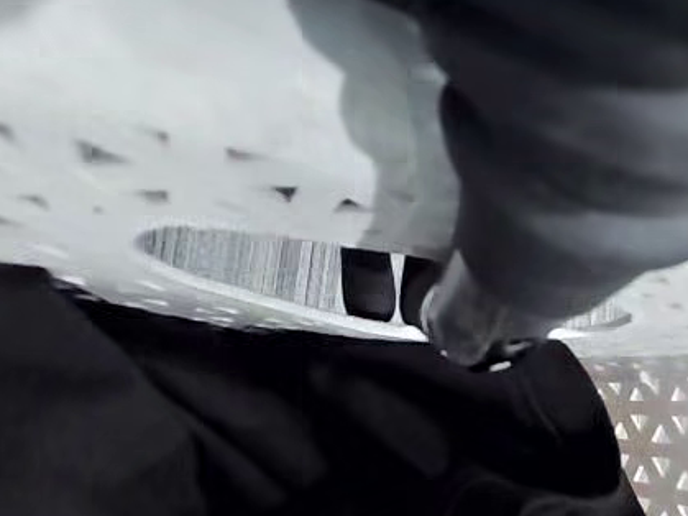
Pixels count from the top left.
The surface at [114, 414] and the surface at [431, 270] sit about 8.9 cm from each other.
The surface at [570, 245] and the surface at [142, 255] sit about 8.7 cm from each other.
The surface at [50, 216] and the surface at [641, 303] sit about 12.2 cm from each other.
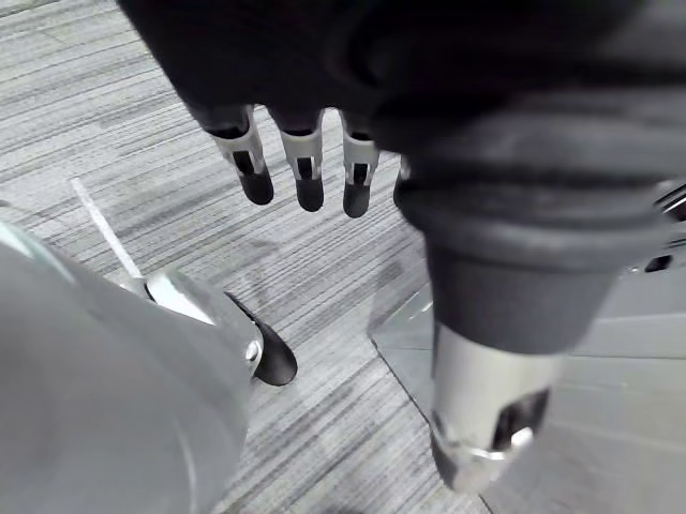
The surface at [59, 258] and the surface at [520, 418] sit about 15.8 cm from each other.
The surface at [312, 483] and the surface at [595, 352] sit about 46.1 cm from each other.
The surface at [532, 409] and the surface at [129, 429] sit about 15.0 cm from each other.
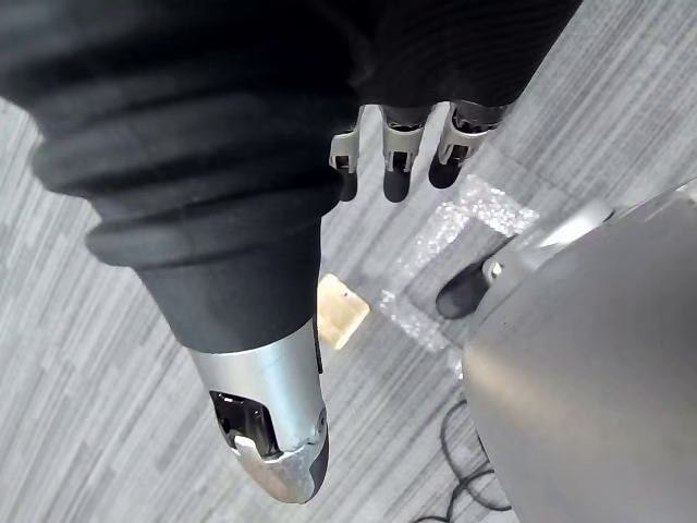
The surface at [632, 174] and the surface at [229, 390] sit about 65.7 cm from each other.
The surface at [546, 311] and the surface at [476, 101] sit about 8.9 cm from each other.
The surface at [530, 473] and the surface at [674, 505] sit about 4.7 cm from each other.
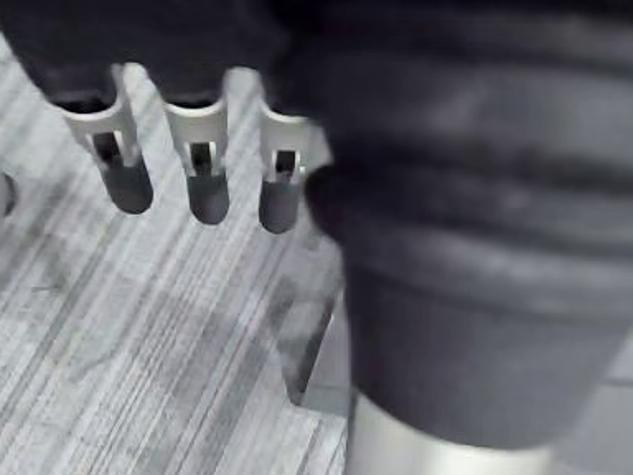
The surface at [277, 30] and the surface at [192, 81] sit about 3.7 cm from each other.
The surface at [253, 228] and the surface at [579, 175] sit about 60.0 cm from each other.
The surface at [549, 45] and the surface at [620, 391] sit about 26.2 cm from each other.
